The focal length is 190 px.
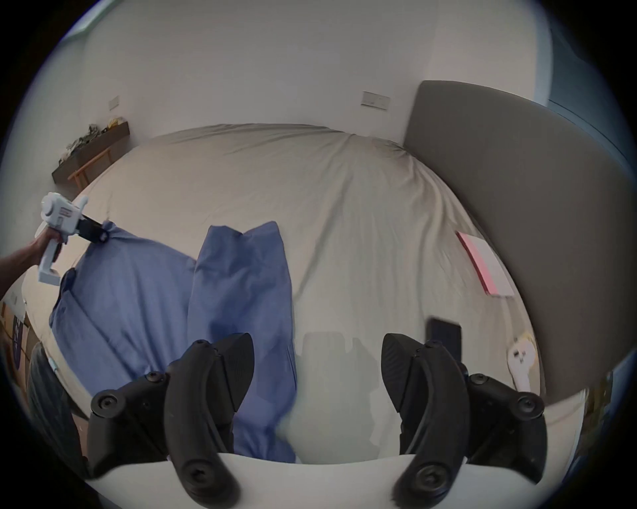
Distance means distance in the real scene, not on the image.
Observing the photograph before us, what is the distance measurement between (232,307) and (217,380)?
0.190 m

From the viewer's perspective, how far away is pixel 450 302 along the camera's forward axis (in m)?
0.294

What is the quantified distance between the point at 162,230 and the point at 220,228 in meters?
0.159

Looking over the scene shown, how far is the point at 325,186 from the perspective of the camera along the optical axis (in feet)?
1.629

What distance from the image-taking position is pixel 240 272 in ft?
0.896

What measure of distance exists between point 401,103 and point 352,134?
0.407 m

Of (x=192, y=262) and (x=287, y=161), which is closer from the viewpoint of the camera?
(x=192, y=262)

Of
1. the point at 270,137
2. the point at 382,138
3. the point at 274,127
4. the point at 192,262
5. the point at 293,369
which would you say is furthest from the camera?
the point at 382,138

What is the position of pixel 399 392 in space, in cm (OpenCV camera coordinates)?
(4.1, 7.0, 7.4)

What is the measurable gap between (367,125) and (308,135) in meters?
0.457

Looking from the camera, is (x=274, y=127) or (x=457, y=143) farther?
(x=274, y=127)

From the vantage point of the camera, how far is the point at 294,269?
30.3 centimetres

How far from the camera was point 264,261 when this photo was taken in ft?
0.985

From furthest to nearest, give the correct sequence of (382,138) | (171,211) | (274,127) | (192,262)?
(382,138) > (274,127) > (171,211) > (192,262)

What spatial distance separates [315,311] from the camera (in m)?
0.262

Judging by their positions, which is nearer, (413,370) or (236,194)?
(413,370)

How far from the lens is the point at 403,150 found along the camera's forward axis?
94.0cm

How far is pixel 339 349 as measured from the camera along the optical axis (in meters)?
0.230

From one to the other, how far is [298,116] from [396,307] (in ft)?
3.992

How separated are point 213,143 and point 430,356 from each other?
1.018 metres

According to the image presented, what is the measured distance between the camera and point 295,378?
0.644ft

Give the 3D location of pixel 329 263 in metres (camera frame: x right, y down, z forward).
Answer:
(0.019, 0.014, 0.322)

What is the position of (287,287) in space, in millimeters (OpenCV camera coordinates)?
(-47, 49, 278)
